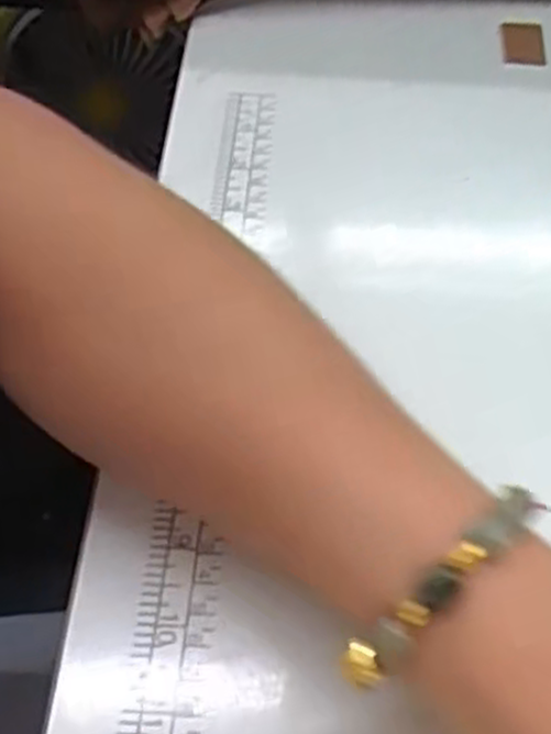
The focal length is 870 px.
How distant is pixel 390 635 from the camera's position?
0.204m

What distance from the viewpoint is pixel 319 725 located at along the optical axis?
24.1 centimetres

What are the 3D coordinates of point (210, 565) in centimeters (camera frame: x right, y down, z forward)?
(-2.0, 6.2, 27.0)

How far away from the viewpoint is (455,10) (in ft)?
1.440

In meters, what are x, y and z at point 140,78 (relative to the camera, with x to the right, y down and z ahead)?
(-0.083, -0.179, 0.562)

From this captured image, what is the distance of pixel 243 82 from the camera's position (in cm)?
40.8

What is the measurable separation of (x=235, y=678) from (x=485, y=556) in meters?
0.090

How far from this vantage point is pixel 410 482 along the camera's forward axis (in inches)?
8.58

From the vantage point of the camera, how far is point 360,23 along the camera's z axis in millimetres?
450

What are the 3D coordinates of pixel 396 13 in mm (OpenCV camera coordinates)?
(62, -178, 448)

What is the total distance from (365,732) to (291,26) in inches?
13.53

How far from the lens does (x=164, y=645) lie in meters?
0.256

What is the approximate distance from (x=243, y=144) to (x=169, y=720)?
0.244 meters

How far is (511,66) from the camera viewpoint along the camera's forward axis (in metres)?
0.415

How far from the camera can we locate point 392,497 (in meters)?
0.216

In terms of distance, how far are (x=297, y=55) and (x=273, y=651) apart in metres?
0.303
